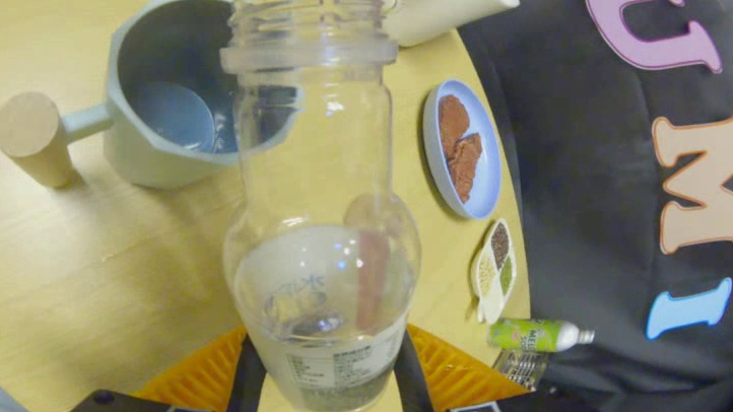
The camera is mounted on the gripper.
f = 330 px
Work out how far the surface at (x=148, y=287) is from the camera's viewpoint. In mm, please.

around 166mm

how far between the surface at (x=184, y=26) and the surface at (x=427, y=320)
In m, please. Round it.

around 0.40m

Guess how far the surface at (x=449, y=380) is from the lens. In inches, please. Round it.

around 4in

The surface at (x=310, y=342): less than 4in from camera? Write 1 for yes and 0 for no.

1

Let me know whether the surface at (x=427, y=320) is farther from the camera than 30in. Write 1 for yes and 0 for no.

0

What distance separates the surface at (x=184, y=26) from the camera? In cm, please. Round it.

around 12cm

